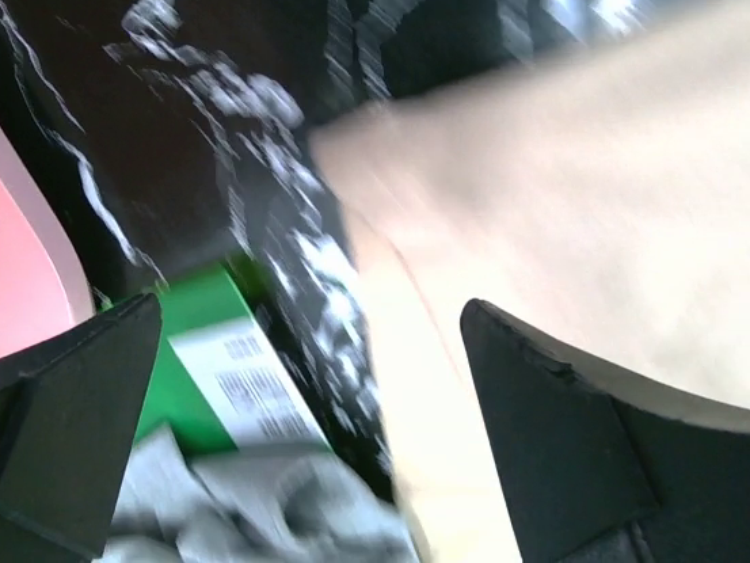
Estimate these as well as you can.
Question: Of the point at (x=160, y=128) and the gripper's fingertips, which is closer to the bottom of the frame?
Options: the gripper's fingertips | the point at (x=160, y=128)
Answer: the gripper's fingertips

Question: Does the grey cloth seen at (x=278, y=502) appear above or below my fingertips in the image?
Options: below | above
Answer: below

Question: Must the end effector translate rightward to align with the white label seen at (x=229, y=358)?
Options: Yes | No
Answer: No

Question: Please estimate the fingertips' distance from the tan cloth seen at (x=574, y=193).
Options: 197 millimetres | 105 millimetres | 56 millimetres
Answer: 105 millimetres

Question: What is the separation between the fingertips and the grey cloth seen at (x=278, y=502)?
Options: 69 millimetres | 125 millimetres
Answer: 125 millimetres

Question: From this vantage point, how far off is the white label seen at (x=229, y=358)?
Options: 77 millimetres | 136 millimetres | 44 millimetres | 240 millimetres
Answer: 240 millimetres

